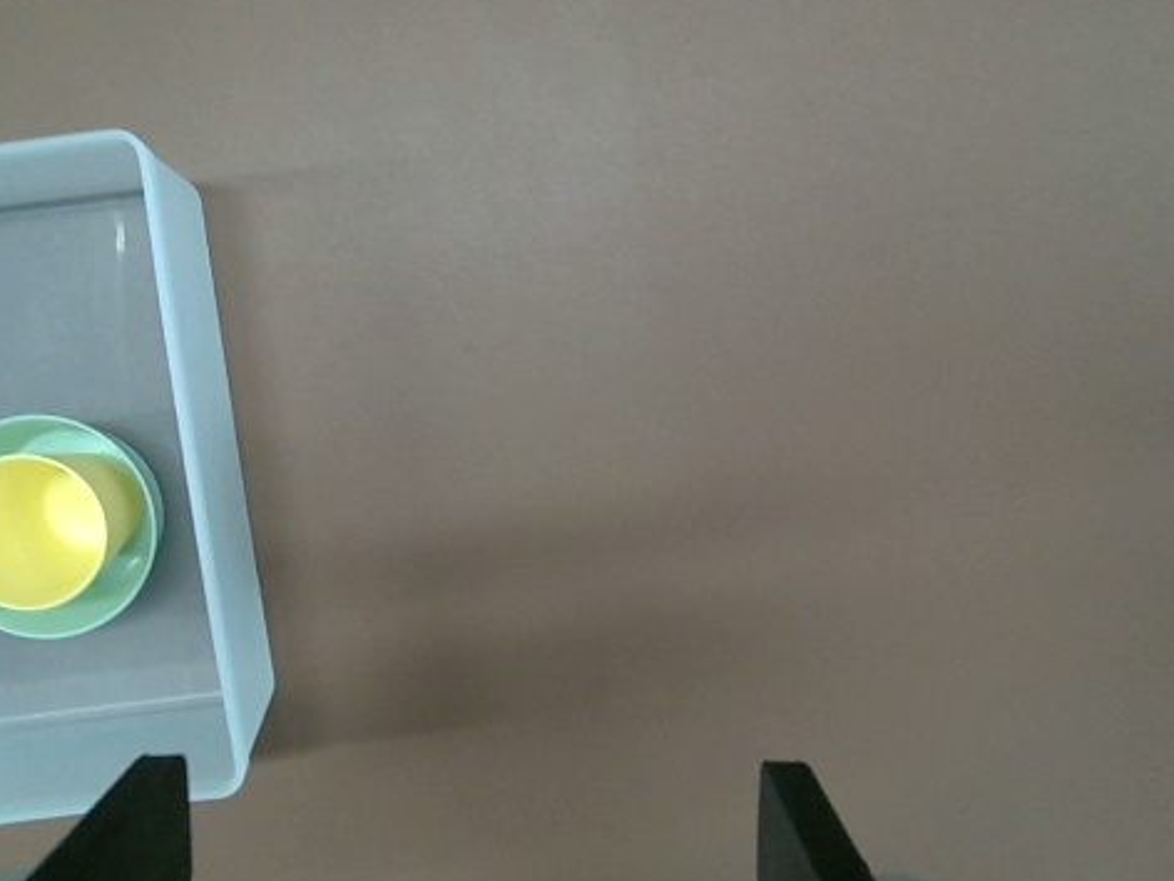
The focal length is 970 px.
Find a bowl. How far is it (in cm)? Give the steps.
Location: (55, 620)
Edges: (43, 416), (43, 638)
Size in the image = 638 - 416 = 222 px
Actual size ≈ 11.8 cm
Distance = focal length · actual size / size in the image = 970 · 11.8 / 222 = 51.6 cm
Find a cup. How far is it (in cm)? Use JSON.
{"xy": [23, 528], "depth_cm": 48.6}
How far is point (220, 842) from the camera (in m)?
0.576
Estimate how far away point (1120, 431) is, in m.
0.566
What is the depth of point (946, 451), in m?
0.564
